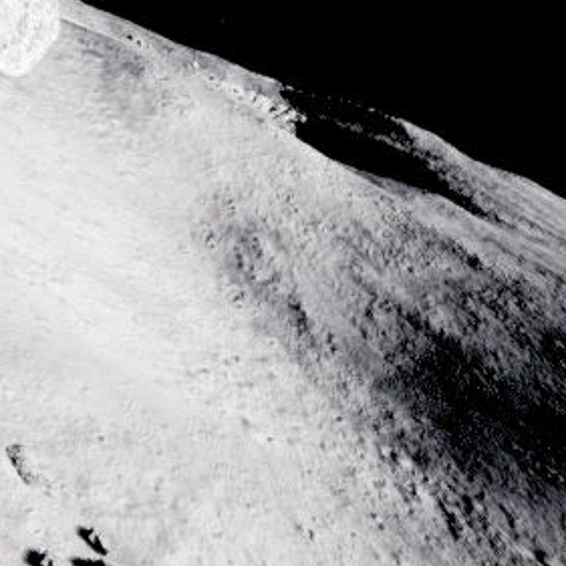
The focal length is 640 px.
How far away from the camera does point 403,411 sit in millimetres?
45510

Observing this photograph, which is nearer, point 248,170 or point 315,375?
point 315,375

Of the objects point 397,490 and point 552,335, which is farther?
point 552,335

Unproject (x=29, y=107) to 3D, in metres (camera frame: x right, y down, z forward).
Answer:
(-18.81, -13.31, 48.14)

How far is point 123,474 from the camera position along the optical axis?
17.2 meters

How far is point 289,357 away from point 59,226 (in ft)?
62.7

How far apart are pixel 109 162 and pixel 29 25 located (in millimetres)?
12422

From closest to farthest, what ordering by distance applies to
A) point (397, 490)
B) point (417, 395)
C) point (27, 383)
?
point (27, 383) < point (397, 490) < point (417, 395)

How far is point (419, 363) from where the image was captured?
175 ft

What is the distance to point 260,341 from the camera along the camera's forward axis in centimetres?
4470

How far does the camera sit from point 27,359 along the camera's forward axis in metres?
18.6

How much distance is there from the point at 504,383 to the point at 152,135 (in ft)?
130

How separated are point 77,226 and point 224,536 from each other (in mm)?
21692

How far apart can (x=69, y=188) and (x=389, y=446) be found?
2498cm

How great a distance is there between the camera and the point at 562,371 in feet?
194

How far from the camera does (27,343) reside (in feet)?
63.7

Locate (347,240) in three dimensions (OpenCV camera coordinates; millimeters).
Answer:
(7311, -5009, 71235)

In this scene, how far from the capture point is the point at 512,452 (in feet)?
142

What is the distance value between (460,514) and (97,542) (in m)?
24.6

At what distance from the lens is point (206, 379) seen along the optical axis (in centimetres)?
3097

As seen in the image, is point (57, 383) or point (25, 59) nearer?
point (57, 383)

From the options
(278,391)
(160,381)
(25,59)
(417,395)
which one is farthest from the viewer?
(25,59)

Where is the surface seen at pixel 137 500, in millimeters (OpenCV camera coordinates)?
(-3309, 4910, 16538)
